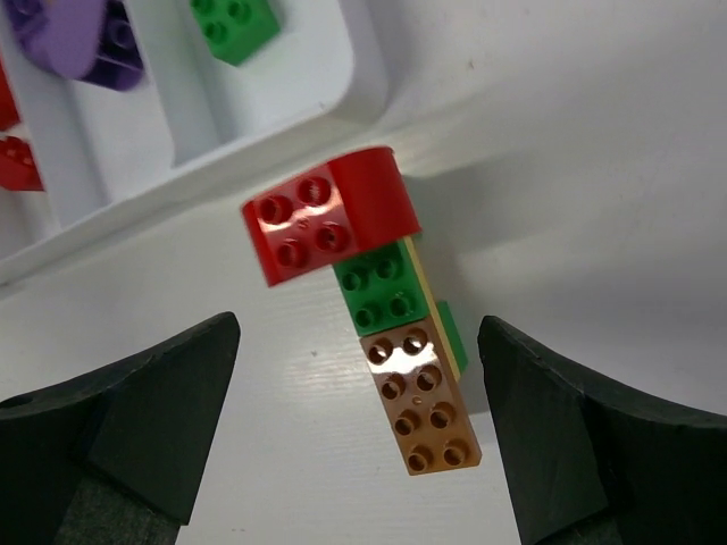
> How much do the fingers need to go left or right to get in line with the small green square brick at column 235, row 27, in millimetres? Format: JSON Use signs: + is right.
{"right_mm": -62}
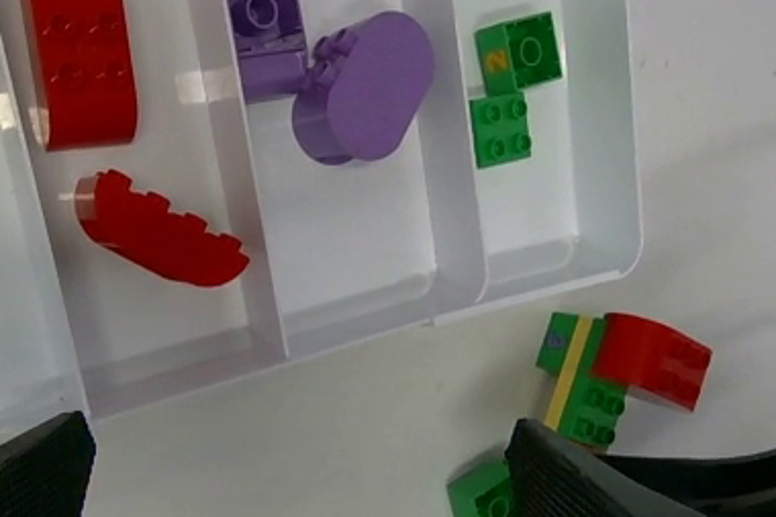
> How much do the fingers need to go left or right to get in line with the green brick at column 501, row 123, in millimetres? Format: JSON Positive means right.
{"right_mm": 84}
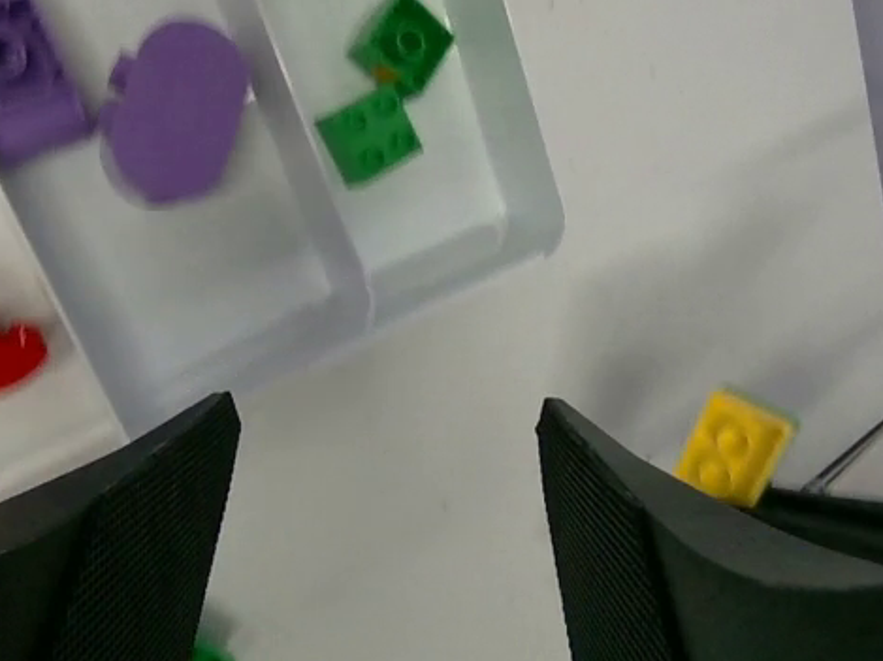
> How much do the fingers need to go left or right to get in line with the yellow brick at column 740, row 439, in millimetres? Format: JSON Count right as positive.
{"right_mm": 129}
